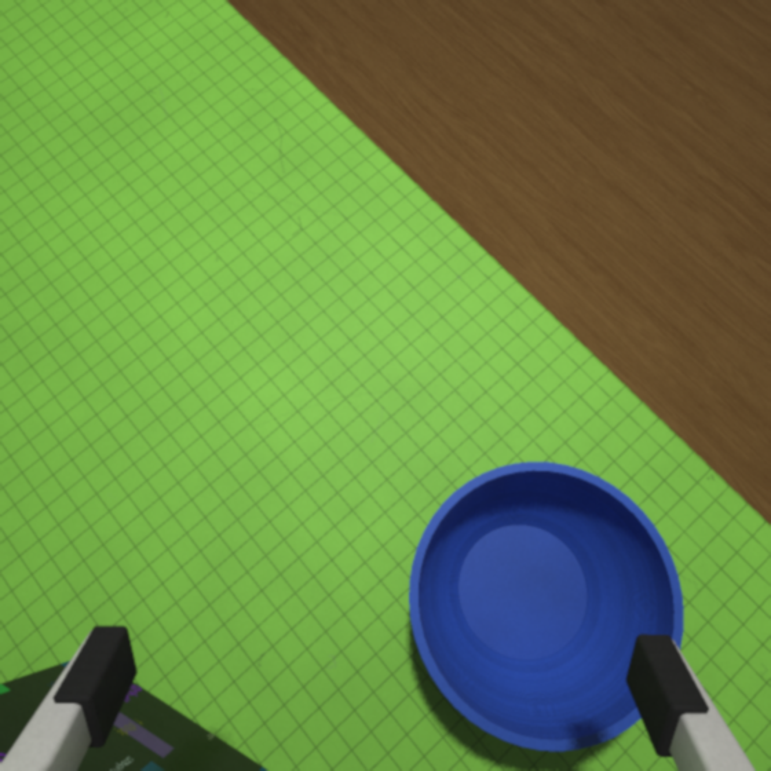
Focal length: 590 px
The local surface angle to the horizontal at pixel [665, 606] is 84°.
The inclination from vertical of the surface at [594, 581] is 42°.
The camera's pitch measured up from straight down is 16°.
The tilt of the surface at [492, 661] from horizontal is 49°.
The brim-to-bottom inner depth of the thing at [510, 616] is 3.4 centimeters.
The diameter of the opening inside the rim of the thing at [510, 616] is 7.7 centimeters.
